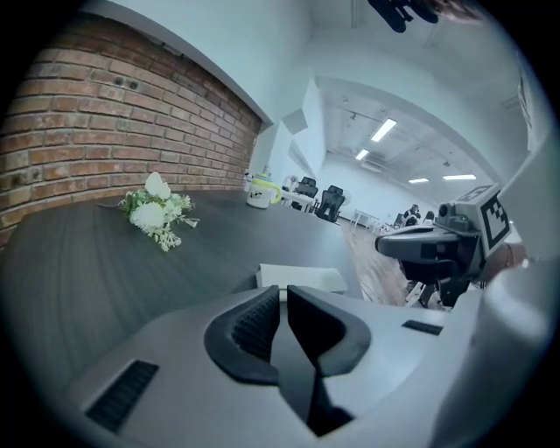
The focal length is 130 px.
Operator: Which is further off, the case @ (301, 276) or the surface at (203, 129)?
Robot: the surface at (203, 129)
Operator: Is the surface at (379, 196) nearer the camera than the surface at (343, 108), or is it the reverse?
Robot: the surface at (343, 108)
Operator: I'd like the distance from the camera to the surface at (286, 108).
Robot: about 99.0 cm
Operator: Nearer to camera: the surface at (327, 119), or the surface at (174, 176)?
Robot: the surface at (174, 176)
Operator: What depth would a depth sensor at the camera report for the surface at (189, 129)?
Robot: about 55.6 cm
Operator: Not the pixel distance, the real one: how far is the case @ (301, 276) from the surface at (343, 108)?
Robot: about 376.3 cm
